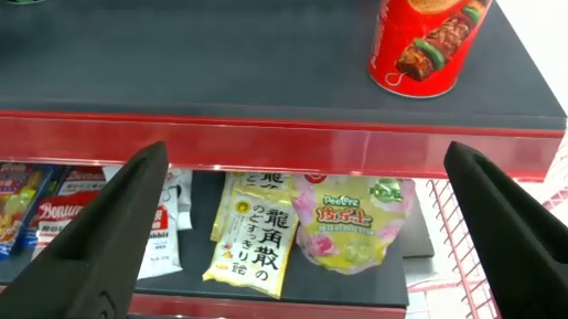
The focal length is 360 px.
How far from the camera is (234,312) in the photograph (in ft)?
1.967

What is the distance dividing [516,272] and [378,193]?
16.37 inches

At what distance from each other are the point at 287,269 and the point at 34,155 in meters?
0.435

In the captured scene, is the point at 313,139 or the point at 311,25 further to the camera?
the point at 311,25

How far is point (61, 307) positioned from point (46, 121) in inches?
9.47

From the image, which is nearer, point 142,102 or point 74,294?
point 74,294

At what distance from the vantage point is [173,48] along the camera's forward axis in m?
0.304

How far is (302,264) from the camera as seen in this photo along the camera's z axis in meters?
0.613

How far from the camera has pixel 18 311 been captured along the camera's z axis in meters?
0.062

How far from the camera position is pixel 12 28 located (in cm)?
33.2

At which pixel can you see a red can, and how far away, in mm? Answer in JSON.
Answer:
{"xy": [427, 29], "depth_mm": 219}

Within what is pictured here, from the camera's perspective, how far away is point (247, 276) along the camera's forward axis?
0.583m

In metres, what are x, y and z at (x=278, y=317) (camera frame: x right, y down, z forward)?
(-0.010, 0.264, 0.597)

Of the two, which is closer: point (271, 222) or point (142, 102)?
point (142, 102)

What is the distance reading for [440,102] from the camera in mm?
256

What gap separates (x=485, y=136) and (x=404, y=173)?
0.058 meters

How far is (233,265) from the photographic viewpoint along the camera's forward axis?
59.1 cm

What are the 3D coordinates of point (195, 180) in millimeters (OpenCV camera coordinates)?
(-178, 43, 721)
